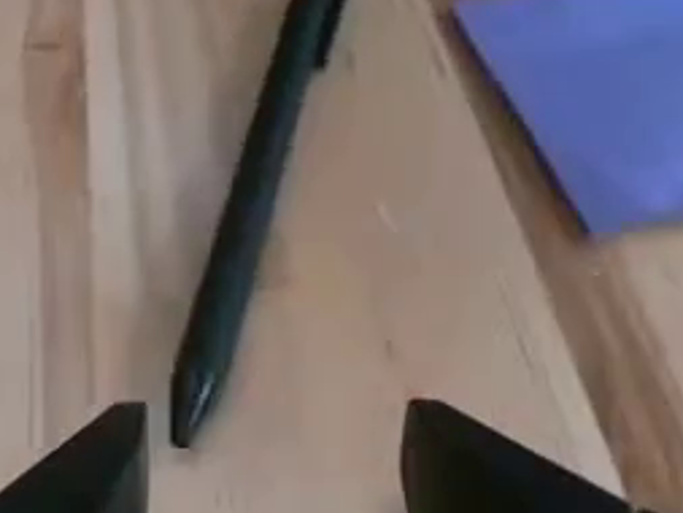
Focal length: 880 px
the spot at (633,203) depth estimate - 189 millimeters
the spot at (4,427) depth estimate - 151 millimeters
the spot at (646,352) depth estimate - 170 millimeters
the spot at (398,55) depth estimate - 218 millimeters
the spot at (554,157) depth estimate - 196 millimeters
